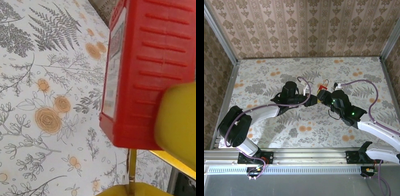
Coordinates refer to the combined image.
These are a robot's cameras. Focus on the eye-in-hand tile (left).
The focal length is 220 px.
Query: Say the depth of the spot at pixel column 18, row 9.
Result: Roughly 38.3 cm
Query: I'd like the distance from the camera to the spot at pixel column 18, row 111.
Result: Roughly 28.9 cm
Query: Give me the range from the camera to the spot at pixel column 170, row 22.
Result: Roughly 6.0 cm
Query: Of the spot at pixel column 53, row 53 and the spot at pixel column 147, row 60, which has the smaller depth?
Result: The spot at pixel column 147, row 60
